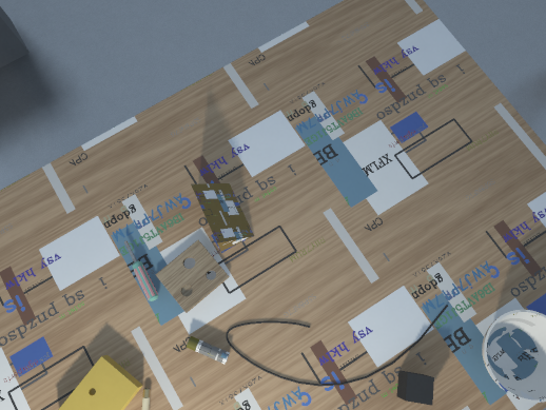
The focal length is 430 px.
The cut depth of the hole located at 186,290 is 0.005 metres.
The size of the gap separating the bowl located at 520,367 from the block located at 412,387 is 0.071 metres.
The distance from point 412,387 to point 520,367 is 0.178 metres.
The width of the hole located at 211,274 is 0.017 metres.
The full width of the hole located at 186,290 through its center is 0.018 metres.
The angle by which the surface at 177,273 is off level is 0°.
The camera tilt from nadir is 16°.
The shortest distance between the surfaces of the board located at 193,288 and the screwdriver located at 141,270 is 0.009 metres.
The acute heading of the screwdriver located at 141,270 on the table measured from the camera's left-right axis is 60°.
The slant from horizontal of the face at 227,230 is 50°.
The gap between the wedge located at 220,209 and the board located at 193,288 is 0.016 metres.
